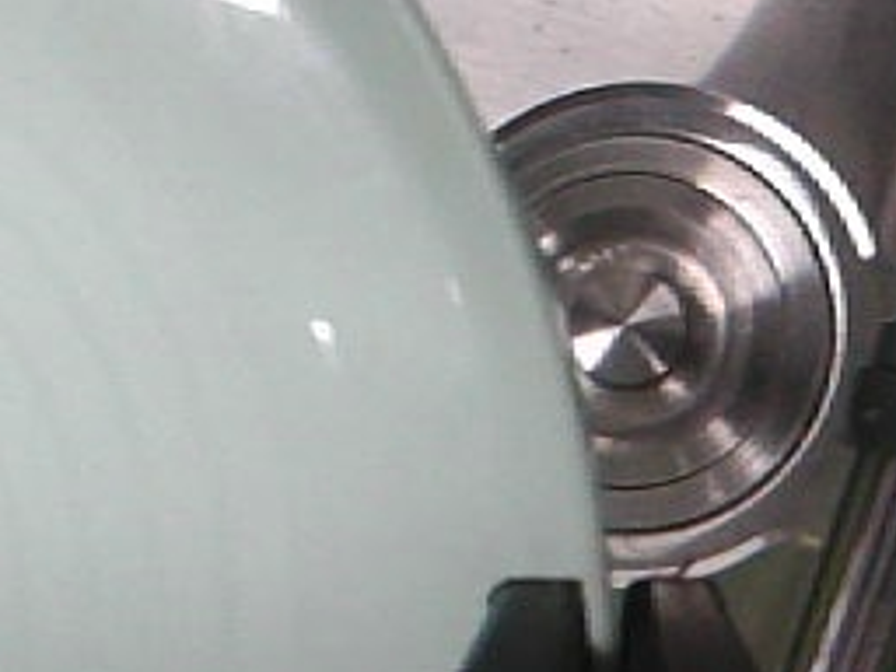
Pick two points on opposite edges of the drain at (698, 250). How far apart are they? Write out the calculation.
True span: about 12.6 cm
Opposite edges: (652, 84), (773, 516)
Span in the image = sqrt((773 - 652)^2 + (516 - 84)^2) = 449 px
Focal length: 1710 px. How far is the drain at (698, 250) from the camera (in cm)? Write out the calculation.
Depth = focal length * true span / span in the image = 1710 * 12.6 / 449 = 48.0 cm
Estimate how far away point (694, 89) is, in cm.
48.3
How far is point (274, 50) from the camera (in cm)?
13.6
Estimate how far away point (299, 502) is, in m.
0.14
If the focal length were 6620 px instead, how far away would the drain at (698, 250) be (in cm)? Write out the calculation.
Depth = focal length * true span / span in the image = 6620 * 12.6 / 449 = 185.8 cm
